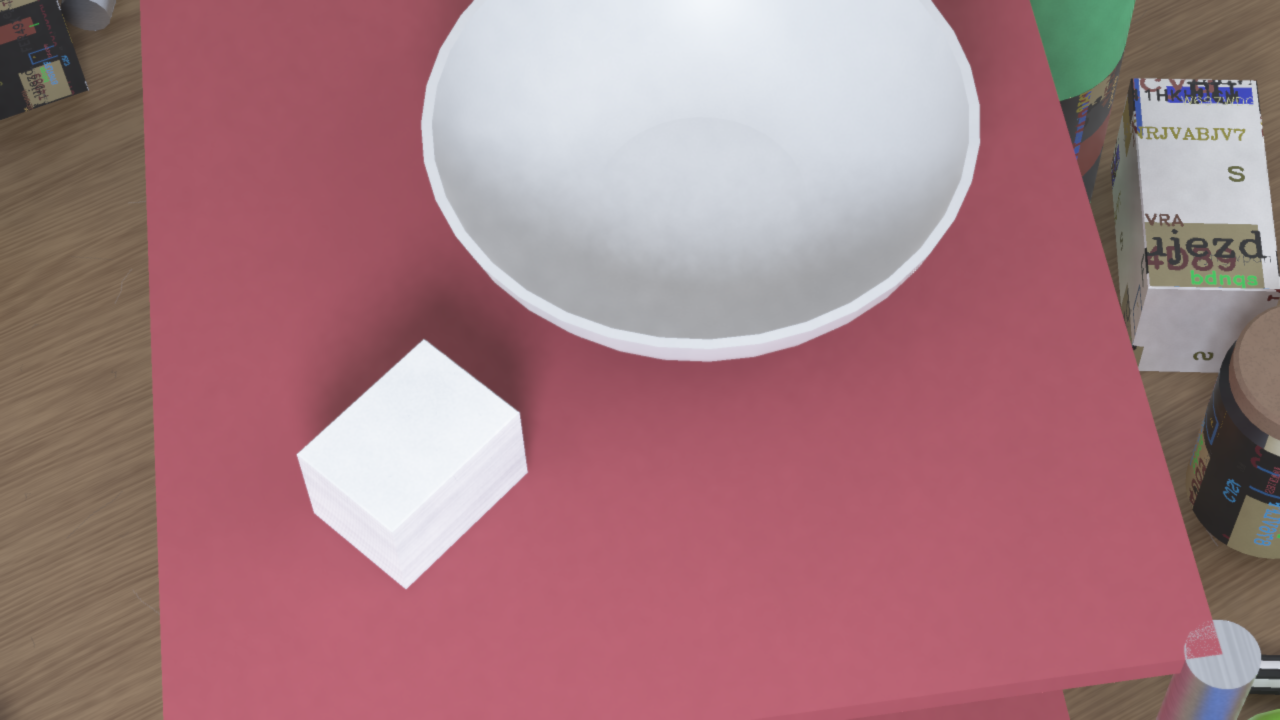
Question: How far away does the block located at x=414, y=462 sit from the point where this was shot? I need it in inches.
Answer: 25.1 inches or so.

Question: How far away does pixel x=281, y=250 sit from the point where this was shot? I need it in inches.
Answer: 28.2 inches or so.

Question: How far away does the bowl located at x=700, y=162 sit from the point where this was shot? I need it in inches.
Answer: 28.5 inches or so.

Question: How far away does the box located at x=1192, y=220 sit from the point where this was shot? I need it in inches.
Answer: 44.0 inches or so.

